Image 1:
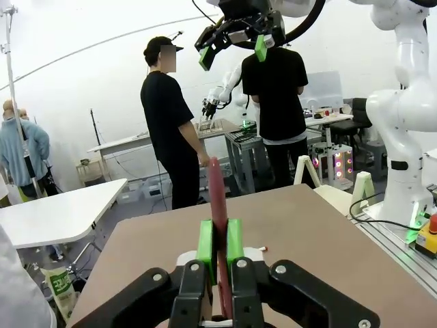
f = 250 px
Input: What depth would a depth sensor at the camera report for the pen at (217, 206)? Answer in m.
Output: 0.14
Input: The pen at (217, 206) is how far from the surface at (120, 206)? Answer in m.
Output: 3.69
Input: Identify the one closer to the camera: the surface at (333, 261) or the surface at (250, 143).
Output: surface at (333, 261)
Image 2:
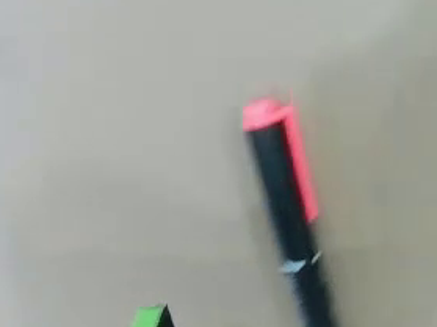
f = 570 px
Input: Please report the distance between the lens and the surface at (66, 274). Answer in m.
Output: 0.21
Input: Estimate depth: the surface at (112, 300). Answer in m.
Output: 0.21
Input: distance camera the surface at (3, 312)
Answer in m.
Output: 0.23
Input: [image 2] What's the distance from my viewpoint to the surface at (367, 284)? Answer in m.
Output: 0.17
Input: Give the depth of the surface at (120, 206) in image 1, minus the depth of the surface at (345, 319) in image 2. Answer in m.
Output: 3.30
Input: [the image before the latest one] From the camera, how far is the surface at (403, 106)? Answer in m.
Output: 0.50
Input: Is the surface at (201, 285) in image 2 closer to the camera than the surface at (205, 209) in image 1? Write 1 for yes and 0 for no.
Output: 1
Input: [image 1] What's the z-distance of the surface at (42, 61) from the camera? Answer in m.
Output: 3.40
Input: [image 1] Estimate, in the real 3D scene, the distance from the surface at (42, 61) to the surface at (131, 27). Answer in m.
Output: 1.81
